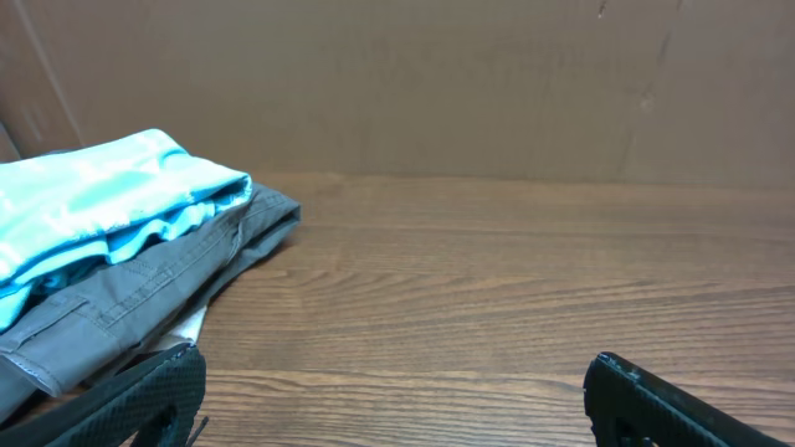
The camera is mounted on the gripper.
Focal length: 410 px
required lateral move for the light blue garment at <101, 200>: left
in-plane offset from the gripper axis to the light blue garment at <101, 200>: left: 23.3 cm / down: 4.8 cm
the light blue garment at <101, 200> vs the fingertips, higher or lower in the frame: higher
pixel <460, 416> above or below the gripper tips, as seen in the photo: below
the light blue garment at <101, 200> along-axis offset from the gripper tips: 21.8 cm
